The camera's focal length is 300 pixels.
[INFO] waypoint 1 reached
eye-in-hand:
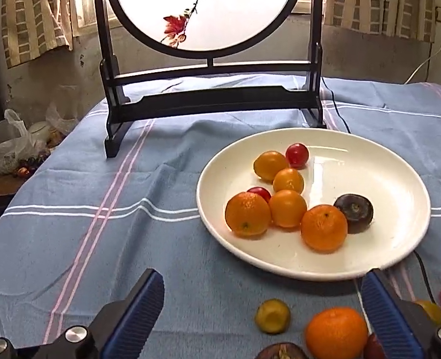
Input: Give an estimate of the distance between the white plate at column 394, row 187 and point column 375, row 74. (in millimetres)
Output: 971 mm
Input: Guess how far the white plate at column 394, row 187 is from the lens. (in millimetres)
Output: 319 mm
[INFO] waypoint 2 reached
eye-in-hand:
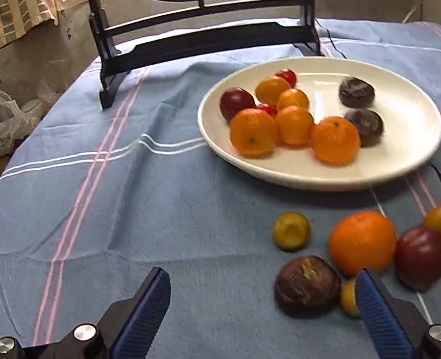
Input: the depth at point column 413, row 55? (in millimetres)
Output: 449 mm
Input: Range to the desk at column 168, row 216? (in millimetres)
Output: 247 mm
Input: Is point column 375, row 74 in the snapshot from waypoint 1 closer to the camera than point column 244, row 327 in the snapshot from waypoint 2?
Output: no
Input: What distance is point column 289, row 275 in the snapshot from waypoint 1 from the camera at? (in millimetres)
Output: 219 mm
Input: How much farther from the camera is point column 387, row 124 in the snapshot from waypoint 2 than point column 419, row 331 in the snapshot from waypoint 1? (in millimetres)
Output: 225 mm
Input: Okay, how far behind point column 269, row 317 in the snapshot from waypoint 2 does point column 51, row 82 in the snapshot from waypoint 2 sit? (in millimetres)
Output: 985 mm
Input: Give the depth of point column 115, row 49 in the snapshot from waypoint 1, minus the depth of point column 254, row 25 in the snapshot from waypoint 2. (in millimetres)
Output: 682 mm
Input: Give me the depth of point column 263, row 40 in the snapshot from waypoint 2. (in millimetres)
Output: 457 mm
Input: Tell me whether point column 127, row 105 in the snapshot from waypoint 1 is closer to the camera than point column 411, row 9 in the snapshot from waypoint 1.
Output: yes
